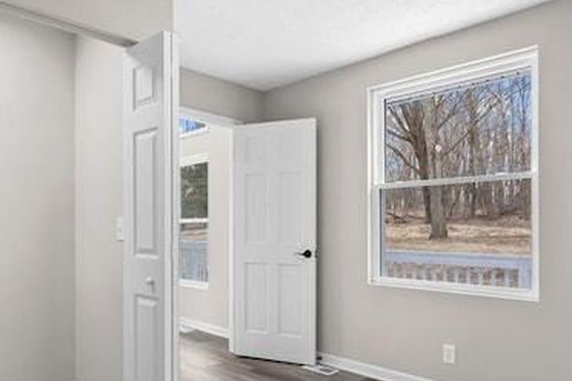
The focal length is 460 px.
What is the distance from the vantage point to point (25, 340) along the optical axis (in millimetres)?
3067

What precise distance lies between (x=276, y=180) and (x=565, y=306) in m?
2.45

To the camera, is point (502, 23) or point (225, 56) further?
point (225, 56)

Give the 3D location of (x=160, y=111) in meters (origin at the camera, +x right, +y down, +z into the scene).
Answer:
(-0.62, -0.39, 2.31)

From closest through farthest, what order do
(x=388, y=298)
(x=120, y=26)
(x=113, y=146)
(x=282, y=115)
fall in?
1. (x=120, y=26)
2. (x=113, y=146)
3. (x=388, y=298)
4. (x=282, y=115)

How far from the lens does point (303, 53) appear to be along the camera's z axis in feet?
12.1

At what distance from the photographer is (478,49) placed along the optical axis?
124 inches

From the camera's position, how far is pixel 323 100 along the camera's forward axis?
13.7 ft

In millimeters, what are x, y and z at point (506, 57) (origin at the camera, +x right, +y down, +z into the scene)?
(1465, -881, 3038)

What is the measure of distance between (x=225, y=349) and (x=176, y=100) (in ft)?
9.68

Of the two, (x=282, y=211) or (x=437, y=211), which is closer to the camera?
(x=437, y=211)

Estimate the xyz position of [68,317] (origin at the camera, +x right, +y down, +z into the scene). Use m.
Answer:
(-1.53, 0.90, 3.27)

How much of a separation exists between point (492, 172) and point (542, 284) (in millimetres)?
799

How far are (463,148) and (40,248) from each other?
120 inches

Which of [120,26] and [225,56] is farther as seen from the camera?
[225,56]

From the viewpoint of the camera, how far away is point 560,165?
278 centimetres

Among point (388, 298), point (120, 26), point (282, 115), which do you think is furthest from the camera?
point (282, 115)

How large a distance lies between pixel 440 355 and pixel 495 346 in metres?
0.41

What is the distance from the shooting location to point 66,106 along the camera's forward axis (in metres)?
3.34

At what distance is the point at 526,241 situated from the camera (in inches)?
118

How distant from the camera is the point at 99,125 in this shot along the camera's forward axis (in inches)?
122

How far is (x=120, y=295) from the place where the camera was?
282 centimetres

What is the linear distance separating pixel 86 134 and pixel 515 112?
294 centimetres
